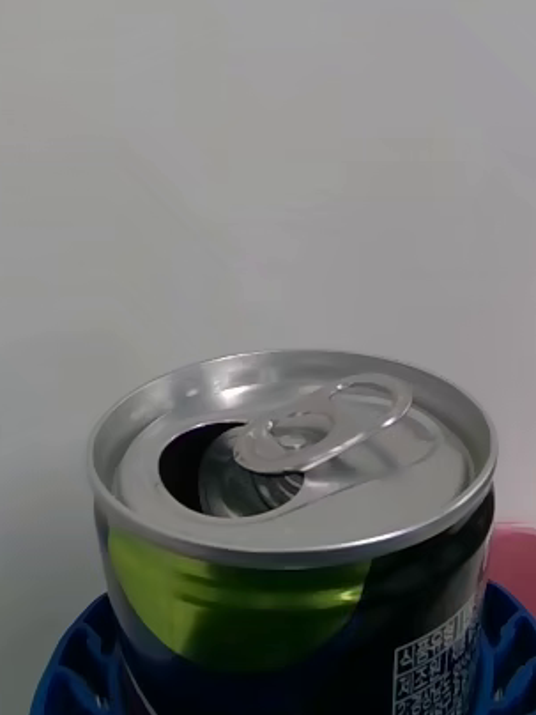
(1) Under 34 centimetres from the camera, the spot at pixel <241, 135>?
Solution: yes
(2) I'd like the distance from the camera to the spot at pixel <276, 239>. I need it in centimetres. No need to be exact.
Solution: 19 centimetres
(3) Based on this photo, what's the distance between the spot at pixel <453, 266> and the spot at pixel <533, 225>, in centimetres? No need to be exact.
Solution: 5 centimetres
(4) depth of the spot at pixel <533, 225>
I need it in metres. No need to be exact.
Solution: 0.27 metres
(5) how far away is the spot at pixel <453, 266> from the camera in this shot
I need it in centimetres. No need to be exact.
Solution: 25 centimetres
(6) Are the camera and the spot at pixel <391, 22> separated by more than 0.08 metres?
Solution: yes
